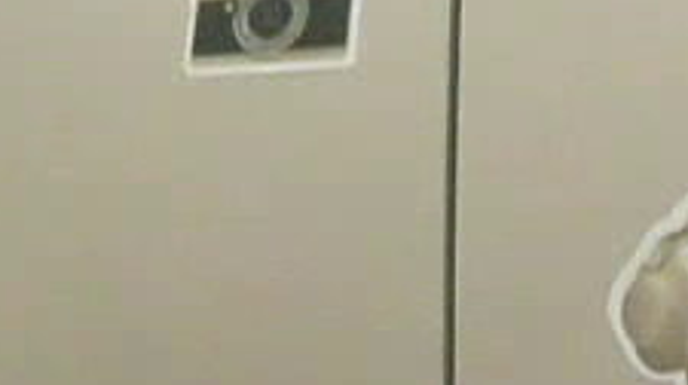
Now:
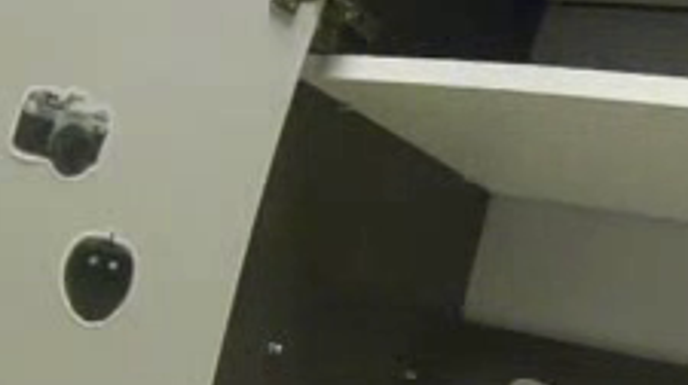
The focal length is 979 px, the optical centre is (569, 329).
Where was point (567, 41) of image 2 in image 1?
out of view
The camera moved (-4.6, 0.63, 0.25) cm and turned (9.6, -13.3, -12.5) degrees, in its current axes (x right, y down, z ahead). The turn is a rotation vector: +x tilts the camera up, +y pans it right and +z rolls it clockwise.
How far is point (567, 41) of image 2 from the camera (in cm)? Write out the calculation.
Same point in image 1: out of view, so can't triangulate
Depth by eye ≈ 79.4 cm
